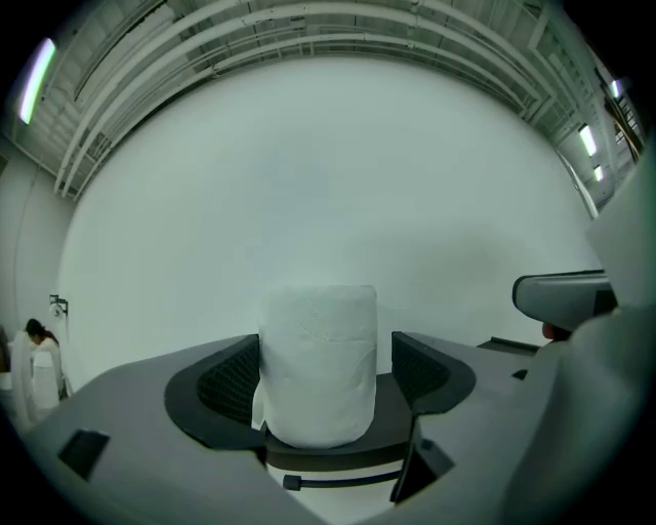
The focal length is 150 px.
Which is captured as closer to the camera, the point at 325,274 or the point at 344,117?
the point at 325,274

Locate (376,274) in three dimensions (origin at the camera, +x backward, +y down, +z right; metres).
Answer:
(-0.196, 0.018, 0.062)

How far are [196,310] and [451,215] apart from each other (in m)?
0.44

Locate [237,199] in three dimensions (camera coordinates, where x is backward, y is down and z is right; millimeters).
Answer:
(-232, -104, -156)

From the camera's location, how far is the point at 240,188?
0.24m

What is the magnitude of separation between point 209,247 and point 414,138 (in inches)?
18.01

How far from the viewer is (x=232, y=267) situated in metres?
0.20

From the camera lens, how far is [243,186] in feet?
0.78

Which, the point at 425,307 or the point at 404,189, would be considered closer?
the point at 425,307

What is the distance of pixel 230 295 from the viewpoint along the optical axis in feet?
0.63

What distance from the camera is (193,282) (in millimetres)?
198

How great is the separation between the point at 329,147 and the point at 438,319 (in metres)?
0.34

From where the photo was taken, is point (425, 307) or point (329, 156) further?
point (329, 156)

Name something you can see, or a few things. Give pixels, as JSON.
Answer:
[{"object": "person", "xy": [36, 331]}, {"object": "roll", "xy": [318, 362]}]

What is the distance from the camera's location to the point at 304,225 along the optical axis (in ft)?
0.71

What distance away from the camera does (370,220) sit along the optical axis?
21.5 centimetres

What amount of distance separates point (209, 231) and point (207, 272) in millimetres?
70

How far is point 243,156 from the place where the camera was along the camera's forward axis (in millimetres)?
260
